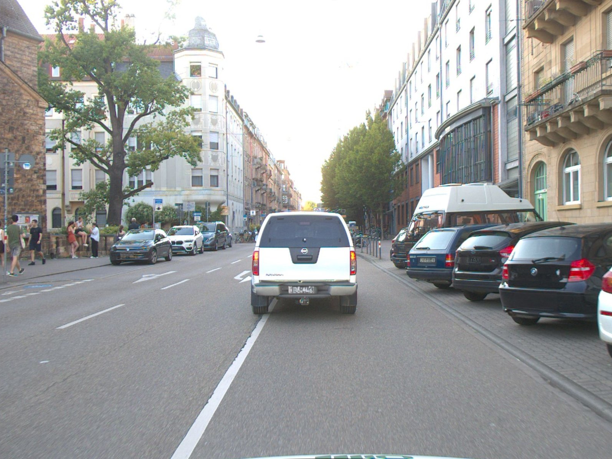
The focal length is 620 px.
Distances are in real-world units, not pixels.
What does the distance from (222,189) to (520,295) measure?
57199 mm

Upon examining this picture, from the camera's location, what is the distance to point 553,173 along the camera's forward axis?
2278cm

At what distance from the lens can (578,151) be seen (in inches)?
805

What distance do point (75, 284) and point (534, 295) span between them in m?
13.1

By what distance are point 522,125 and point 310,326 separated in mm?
21120

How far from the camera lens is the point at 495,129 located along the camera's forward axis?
31855 millimetres

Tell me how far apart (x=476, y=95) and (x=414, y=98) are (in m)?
24.3

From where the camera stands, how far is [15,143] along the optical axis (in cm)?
2753

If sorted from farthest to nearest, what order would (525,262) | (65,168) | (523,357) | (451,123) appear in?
(65,168), (451,123), (525,262), (523,357)

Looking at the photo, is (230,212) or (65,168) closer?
(65,168)

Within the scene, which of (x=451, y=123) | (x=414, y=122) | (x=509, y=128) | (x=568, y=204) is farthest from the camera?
(x=414, y=122)

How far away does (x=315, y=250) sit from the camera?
982 cm

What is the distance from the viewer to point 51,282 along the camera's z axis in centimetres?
1799

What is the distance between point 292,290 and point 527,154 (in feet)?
66.4

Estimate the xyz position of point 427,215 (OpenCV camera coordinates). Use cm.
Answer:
(345, -37, 1749)

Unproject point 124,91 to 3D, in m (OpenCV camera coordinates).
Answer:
(-13.67, -9.88, 46.99)

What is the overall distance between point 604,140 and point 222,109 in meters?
50.1

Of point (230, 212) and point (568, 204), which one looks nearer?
point (568, 204)

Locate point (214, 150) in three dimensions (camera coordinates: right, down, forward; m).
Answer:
(-9.32, -7.76, 63.65)

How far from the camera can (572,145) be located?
69.4 ft

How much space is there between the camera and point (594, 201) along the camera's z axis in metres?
19.4

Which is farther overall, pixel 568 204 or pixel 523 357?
pixel 568 204

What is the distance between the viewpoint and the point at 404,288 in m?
15.5
